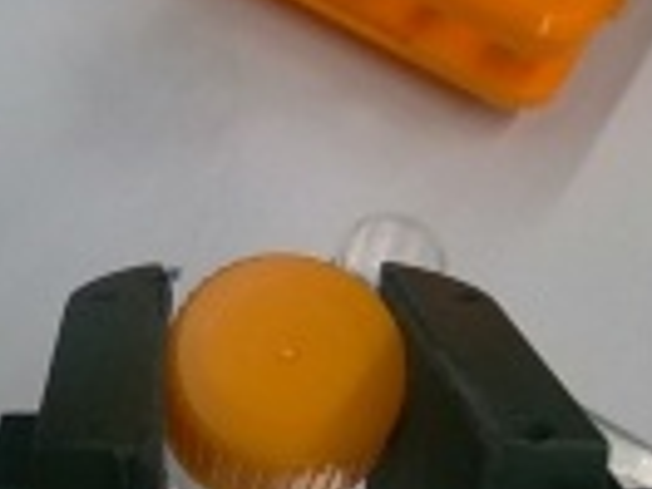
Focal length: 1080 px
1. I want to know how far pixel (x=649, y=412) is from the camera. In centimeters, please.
28.1
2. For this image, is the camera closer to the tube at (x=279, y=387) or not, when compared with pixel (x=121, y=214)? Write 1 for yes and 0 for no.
1
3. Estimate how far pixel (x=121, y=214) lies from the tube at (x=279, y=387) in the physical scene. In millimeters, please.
203
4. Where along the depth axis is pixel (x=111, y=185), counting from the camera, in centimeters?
28.4
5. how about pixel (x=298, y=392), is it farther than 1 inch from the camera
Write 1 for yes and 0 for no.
1
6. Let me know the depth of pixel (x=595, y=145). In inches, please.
12.8
